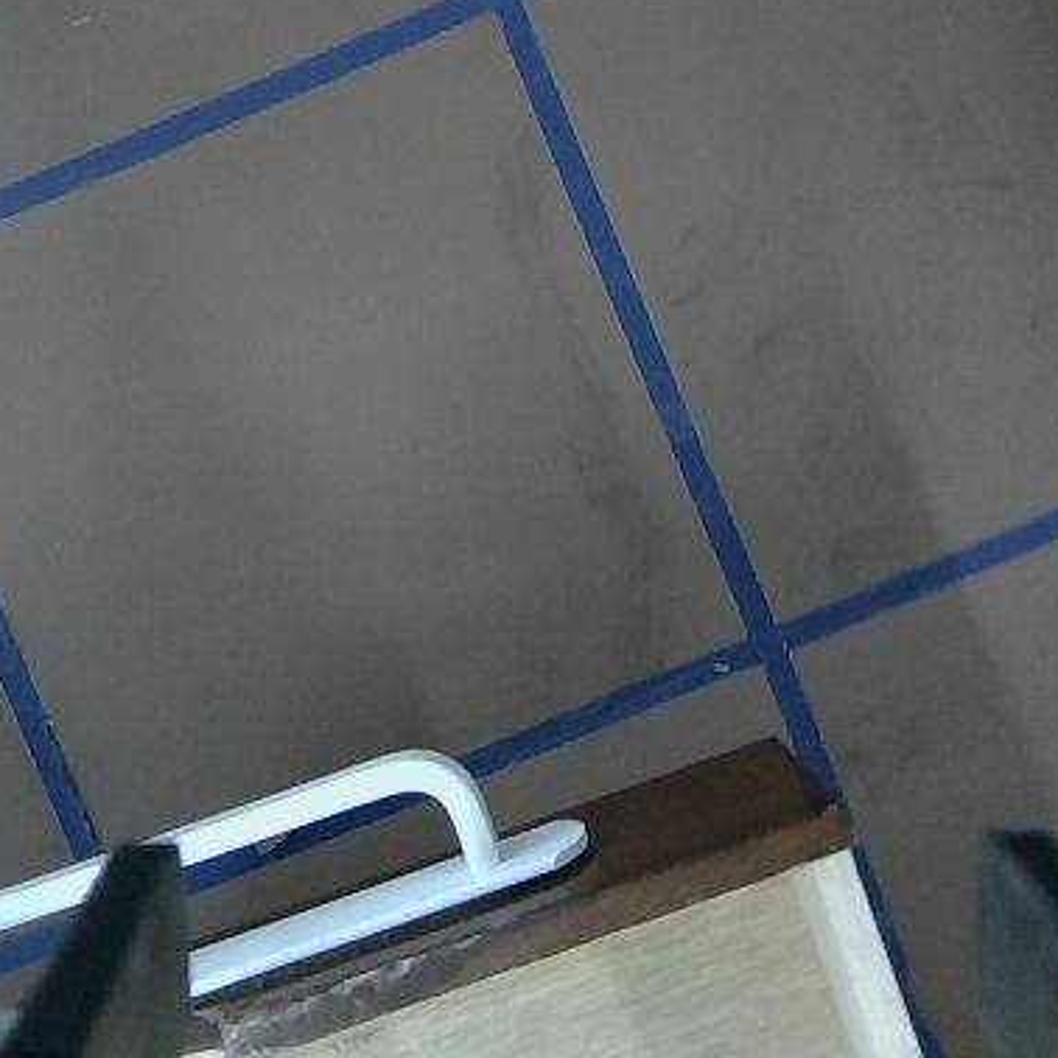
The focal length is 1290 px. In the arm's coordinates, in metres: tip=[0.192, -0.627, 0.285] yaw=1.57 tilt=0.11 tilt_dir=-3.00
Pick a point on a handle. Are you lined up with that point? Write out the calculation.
Handle: pixel (488, 863)
Going straight down, the gripper lands at: (524, 564)
Offset right in the image ≈ -0.012 m
Offset up in the image ≈ -0.051 m
Image right, in the arm's axes = (cos(yaw), sin(yaw)) = (cos(1.57), sin(1.57)) = (0.001, 1.000)
Image up, in the arm's axes = (-sin(yaw), cos(yaw)) = (-1.000, 0.001)
Move = offset right × image right + offset up × image up = -0.012 × (0.001, 1.000) + (-0.051) × (-1.000, 0.001) = (0.051, -0.012) m
Goal = tip + move = (0.192, -0.627) + (0.051, -0.012) = (0.243, -0.639) m
Length of the move = √(0.051² + (-0.012)²) = 0.052 m
Lined up (within 0.02 m)? 0.052 ≥ 0.02, so no
